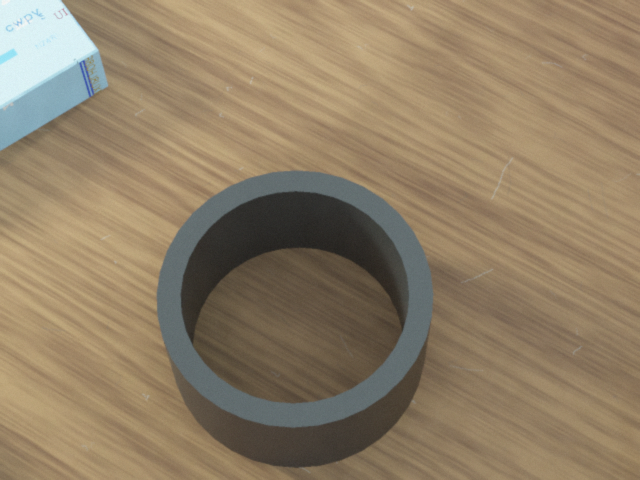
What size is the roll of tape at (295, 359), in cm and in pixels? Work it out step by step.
True span ≈ 10.3 cm
Edges: (295, 170), (295, 467)
Apparent span = 467 - 170 = 297 px
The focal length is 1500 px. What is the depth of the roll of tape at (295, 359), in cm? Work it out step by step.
Depth = focal length * true span / apparent span = 1500 * 10.3 / 297 = 52.0 cm
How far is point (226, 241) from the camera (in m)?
0.530
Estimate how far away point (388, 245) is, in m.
0.513
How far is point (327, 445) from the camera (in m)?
0.503
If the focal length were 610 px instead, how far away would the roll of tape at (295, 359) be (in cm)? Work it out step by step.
Depth = focal length * true span / apparent span = 610 * 10.3 / 297 = 21.2 cm
